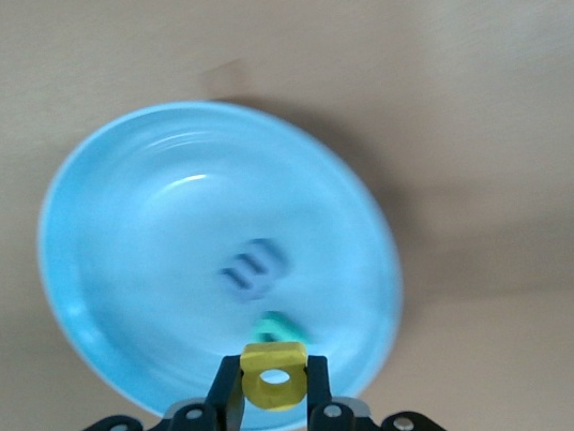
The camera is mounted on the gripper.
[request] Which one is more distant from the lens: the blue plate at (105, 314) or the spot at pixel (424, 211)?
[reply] The blue plate at (105, 314)
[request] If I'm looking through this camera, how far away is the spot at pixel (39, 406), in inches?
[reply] 12.4 in
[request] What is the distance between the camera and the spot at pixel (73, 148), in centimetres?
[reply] 24.0 cm
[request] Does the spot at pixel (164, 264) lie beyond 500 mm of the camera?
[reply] No
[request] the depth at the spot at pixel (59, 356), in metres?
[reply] 0.294 m
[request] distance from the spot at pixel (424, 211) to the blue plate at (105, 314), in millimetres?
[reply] 199 mm
